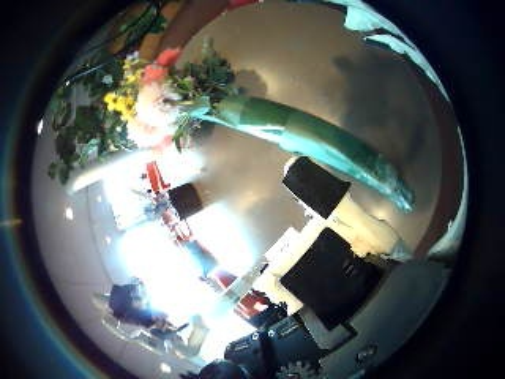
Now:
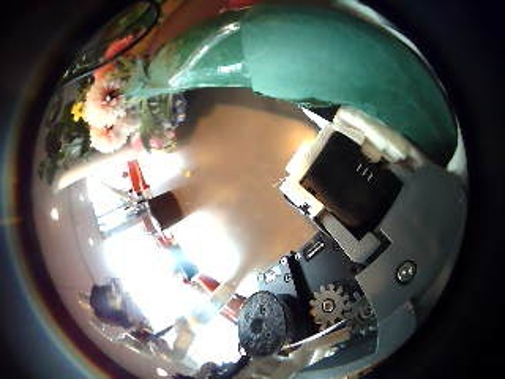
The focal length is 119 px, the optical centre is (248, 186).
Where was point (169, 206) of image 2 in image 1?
[189, 194]
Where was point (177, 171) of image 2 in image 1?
[197, 161]
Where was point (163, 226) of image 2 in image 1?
[182, 215]
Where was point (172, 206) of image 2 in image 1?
[192, 195]
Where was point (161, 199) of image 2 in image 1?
[182, 188]
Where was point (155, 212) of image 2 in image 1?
[175, 201]
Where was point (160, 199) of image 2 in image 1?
[180, 188]
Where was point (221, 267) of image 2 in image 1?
[239, 257]
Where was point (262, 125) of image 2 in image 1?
hidden
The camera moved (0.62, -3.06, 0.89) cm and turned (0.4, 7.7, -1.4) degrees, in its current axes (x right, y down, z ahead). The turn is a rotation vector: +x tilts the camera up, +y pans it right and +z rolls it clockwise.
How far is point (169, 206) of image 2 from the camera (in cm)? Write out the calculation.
In image 1: (189, 194)
Lens distortion: too large to triangulate
Depth by eye ≈ 32.7 cm
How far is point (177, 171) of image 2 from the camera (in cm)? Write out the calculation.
In image 1: (197, 161)
Lens distortion: too large to triangulate
Depth by eye ≈ 28.4 cm
